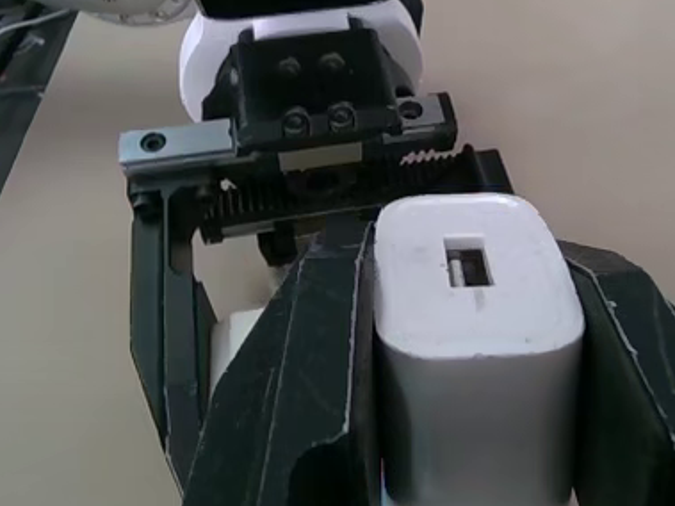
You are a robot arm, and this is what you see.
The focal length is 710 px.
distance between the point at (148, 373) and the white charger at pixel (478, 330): 8.2 cm
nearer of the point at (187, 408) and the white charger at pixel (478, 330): The white charger at pixel (478, 330)
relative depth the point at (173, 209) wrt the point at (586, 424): 8.1 cm
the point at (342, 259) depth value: 8.2 cm
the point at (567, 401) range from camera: 7.3 cm
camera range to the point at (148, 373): 13.6 cm
